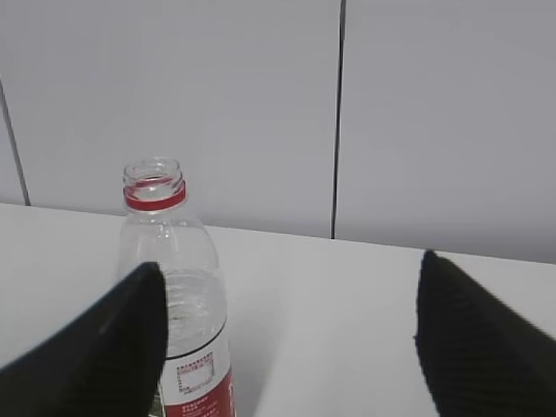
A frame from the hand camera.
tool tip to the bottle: 223 mm
